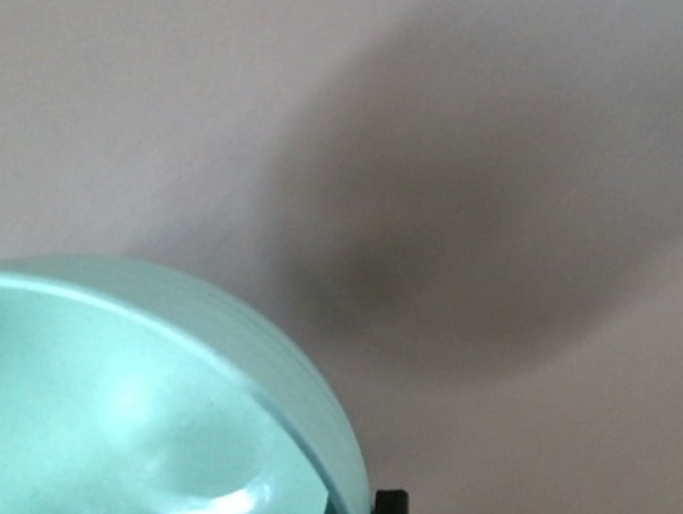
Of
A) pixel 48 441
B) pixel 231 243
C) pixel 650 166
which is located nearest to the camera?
pixel 48 441

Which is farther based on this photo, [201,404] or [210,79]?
[210,79]

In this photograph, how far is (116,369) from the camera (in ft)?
0.66

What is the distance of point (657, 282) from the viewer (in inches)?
9.83

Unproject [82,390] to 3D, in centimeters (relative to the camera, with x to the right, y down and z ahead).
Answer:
(-7.3, 3.8, 20.0)

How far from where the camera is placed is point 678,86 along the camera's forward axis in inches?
8.87

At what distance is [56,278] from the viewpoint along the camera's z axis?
0.440 ft

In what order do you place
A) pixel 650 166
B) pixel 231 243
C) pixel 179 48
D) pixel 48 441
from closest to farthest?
pixel 48 441
pixel 650 166
pixel 179 48
pixel 231 243

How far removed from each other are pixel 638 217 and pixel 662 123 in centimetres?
3.5

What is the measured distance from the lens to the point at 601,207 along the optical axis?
0.24m

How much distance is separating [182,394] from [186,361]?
0.039 ft

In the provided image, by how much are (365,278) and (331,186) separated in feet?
0.13

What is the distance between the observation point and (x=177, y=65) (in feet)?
0.87

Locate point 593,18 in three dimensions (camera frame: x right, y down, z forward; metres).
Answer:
(0.086, -0.082, 0.225)

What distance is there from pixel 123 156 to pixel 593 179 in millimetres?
185

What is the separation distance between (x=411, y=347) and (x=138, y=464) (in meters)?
0.12

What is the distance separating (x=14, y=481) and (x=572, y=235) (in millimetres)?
199

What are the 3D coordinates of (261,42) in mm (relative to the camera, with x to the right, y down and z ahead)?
(-29, -79, 255)

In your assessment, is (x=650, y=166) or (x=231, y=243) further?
(x=231, y=243)

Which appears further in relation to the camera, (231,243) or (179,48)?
(231,243)

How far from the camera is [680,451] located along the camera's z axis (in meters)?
0.27

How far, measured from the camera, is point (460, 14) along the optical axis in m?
0.23

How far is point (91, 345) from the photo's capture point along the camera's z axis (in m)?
0.19
